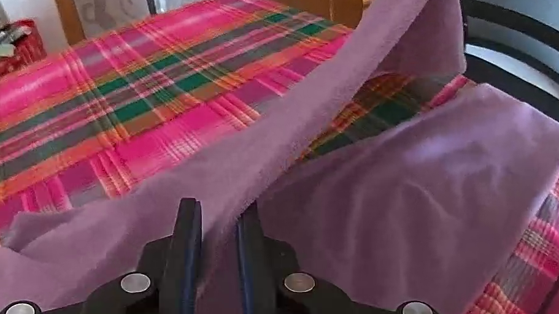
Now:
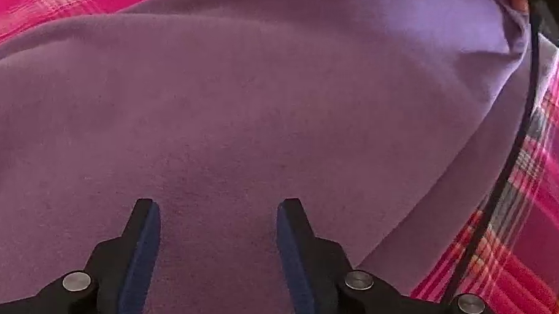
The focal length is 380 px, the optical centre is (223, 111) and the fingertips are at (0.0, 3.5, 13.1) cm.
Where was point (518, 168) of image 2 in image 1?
[527, 246]
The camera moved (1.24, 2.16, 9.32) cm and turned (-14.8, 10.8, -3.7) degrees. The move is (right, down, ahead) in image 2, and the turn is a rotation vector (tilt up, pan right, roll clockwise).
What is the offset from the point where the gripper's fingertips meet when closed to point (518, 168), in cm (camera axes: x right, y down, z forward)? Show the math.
Same point in image 1: (527, 246)
Lens distortion: too large to triangulate
Depth ≈ 16.0 cm
Right of the camera ≈ 16.2 cm
Down from the camera ≈ 3.1 cm
Offset = (right, down, depth) - fingertips = (16.2, 3.1, 16.0) - (0.0, 3.5, 13.1) = (16.2, -0.4, 2.9) cm
Between the fingers? no
